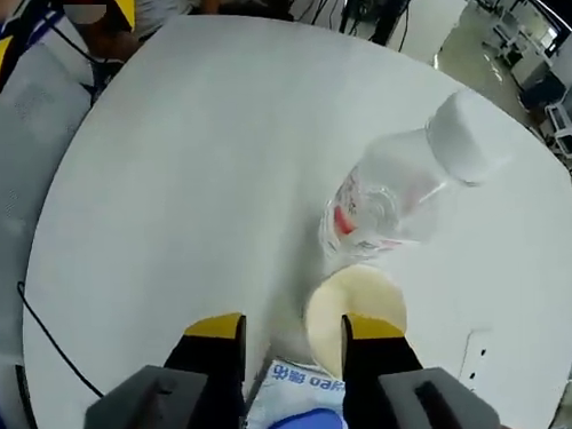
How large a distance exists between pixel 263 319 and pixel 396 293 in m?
0.116

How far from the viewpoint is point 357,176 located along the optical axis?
124mm

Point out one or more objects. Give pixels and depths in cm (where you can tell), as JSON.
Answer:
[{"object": "water bottle", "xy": [397, 187]}, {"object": "cream cup", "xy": [356, 306], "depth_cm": 13.2}, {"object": "wipes pack", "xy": [299, 427]}]

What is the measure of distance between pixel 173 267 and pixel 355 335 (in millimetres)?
175

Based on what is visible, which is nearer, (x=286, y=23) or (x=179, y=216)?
(x=179, y=216)

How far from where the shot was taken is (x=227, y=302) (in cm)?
19.8

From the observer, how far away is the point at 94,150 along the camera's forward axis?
0.229 m

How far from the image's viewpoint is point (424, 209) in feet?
0.310

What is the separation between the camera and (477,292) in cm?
21.8

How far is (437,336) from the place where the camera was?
0.656 feet

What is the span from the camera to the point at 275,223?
0.734 feet

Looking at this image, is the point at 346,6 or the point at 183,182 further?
the point at 346,6

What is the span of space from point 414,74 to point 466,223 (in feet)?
0.867

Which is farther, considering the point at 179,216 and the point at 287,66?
the point at 287,66

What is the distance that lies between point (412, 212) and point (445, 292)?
191mm

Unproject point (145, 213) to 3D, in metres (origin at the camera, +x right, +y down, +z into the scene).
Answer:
(-0.141, 0.000, 0.215)

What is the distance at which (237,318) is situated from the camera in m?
0.102

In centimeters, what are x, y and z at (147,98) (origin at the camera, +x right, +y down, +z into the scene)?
(-18.7, -15.3, 25.8)
